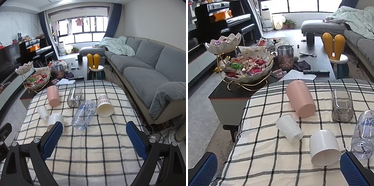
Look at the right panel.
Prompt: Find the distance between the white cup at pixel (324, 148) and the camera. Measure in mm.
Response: 280 mm

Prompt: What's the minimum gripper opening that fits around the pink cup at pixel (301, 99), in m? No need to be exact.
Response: 0.07 m

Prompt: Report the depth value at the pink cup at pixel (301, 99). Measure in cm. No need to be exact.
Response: 42 cm

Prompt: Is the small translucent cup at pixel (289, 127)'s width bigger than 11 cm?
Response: no

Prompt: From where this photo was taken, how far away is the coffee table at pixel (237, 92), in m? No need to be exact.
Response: 0.76 m

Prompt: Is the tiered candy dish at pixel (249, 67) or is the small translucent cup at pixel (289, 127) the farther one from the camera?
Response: the tiered candy dish

